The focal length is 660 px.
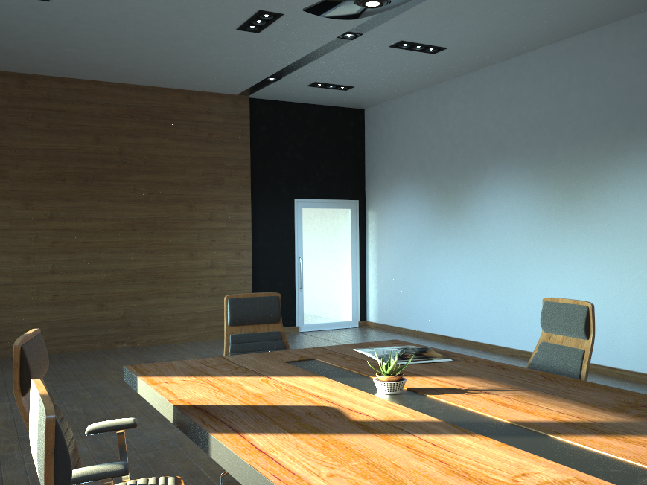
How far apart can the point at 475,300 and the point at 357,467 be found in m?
7.20

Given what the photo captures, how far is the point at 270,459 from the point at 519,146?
22.6 ft

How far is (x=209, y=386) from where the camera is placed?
3029 mm

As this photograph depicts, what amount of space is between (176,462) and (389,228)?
684cm

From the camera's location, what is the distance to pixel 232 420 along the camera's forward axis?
2434 mm

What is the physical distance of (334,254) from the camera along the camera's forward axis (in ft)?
36.2

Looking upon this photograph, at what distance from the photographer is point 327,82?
30.9 ft

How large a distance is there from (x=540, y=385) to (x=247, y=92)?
311 inches

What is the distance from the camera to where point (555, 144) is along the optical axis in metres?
7.62

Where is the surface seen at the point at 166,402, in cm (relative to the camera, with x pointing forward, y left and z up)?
(278, 67, -68)

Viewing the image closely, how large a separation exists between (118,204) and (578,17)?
6.27 metres

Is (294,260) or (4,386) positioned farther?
(294,260)

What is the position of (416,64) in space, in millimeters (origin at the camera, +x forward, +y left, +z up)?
(8480, -1188, 2272)

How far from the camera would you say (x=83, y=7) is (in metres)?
6.34

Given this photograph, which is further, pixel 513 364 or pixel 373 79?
pixel 373 79

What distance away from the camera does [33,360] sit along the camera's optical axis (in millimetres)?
2443

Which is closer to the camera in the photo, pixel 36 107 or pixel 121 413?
pixel 121 413

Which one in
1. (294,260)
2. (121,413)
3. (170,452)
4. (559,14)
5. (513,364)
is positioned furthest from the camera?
(294,260)

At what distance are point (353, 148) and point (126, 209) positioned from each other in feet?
12.9

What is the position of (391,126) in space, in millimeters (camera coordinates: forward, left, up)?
(10583, -1082, 1845)

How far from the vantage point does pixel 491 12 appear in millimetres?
6589

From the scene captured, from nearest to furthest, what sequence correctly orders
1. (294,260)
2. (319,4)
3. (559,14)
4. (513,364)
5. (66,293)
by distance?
(319,4) < (559,14) < (513,364) < (66,293) < (294,260)

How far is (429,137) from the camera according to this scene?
31.9ft
